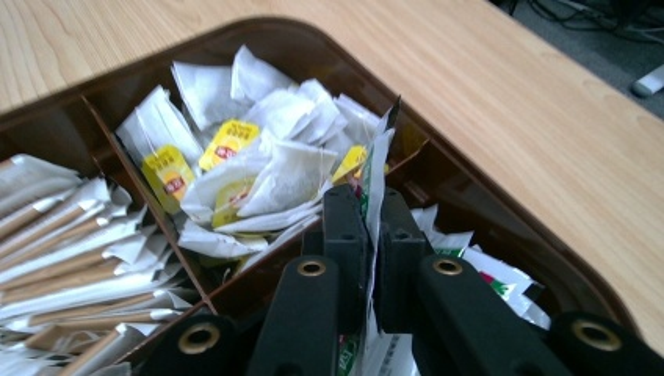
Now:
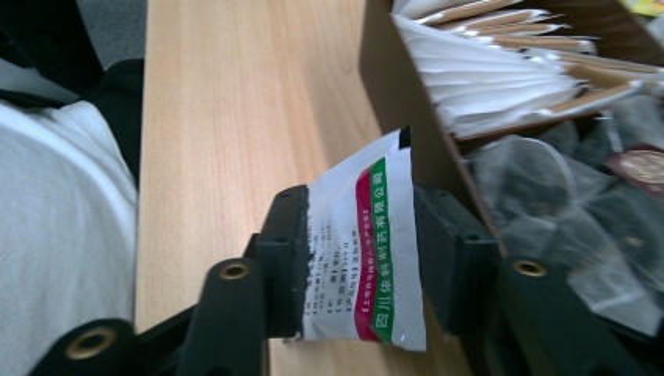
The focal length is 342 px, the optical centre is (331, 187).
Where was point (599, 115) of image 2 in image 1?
out of view
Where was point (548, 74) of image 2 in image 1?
[0, 363]
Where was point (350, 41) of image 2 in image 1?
out of view
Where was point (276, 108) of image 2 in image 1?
out of view
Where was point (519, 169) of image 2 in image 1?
out of view
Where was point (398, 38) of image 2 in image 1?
out of view
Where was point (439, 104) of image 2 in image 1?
out of view
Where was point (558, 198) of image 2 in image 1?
out of view
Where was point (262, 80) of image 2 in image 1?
out of view
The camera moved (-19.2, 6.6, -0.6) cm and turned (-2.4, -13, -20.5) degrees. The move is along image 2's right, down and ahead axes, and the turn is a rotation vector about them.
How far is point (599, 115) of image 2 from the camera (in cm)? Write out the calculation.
In image 1: out of view, so can't triangulate
Estimated depth ≈ 14.0 cm
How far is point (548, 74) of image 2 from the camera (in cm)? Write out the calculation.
In image 1: (0, 363)
Lens distortion: small
Corrected for the turn = (0, 363) rotated by (2.4, 13, 20.5) degrees = (98, 226)
Parallax in x = 98 - 548 = -450 px
Pixels from centre = 98 - 331 = -233 px
Depth = (focal length · move right - pixels from centre · move ahead) / parallax = (342 · (-19.2) - (-233) · (-0.6)) / (-450) = (-6566.4 - 139.8) / (-450) = -6706.2 / (-450) = 14.9 cm
